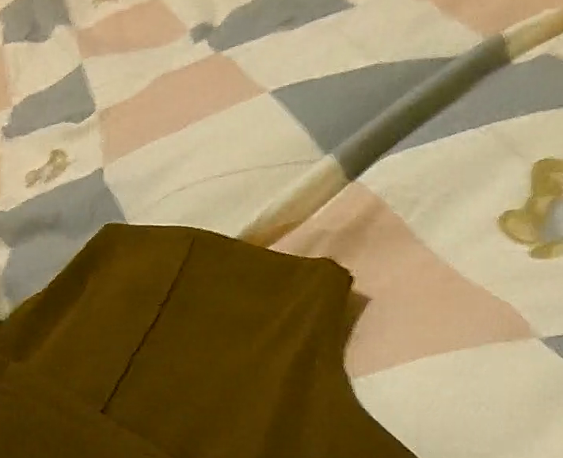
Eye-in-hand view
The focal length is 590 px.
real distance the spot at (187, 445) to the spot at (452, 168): 17.1 cm
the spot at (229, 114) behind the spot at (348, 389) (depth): 16.9 cm
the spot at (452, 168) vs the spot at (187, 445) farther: the spot at (452, 168)
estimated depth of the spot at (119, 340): 28.9 cm
